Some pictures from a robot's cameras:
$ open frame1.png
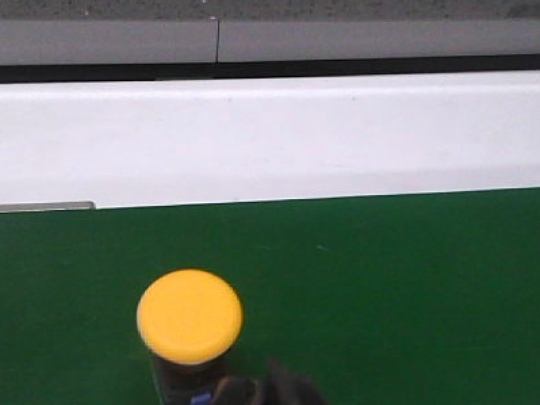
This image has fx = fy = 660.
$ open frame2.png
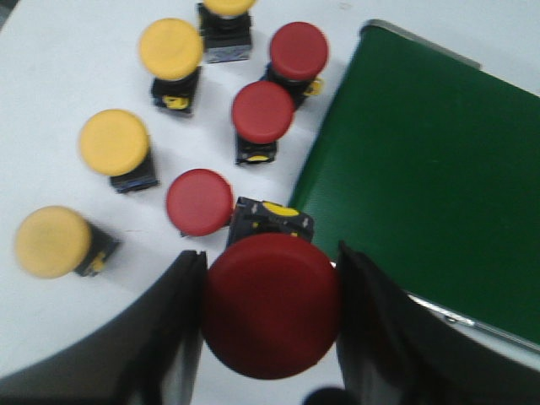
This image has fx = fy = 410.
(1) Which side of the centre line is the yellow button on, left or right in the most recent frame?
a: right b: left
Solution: b: left
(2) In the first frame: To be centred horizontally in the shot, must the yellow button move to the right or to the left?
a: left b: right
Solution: b: right
